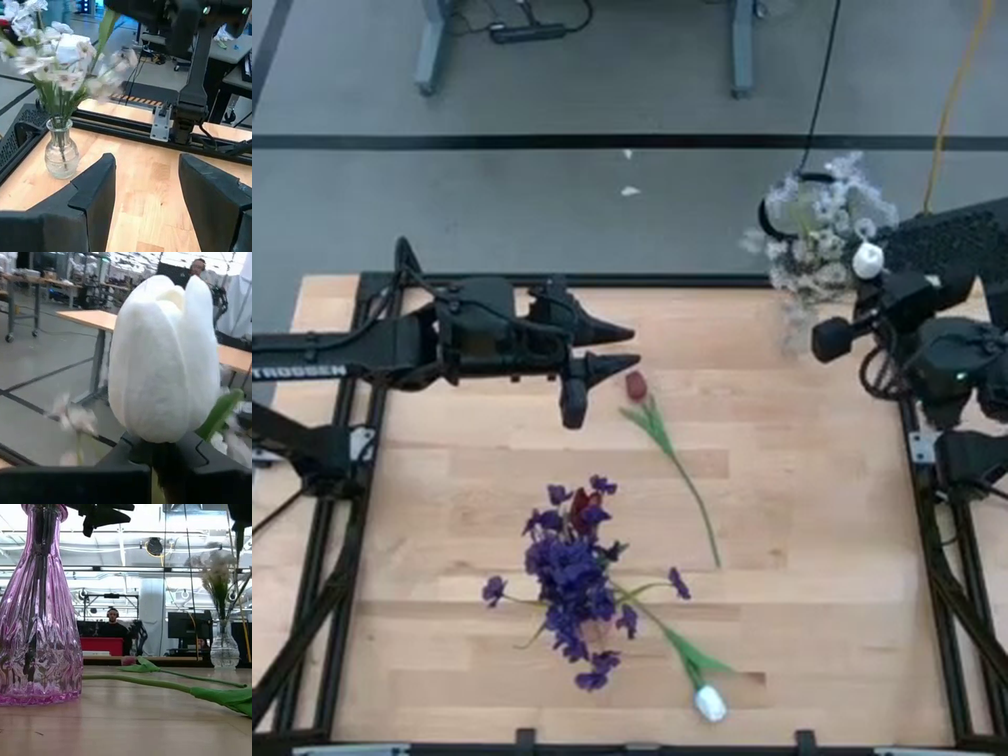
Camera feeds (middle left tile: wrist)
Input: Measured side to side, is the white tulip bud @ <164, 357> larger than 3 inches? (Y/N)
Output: N
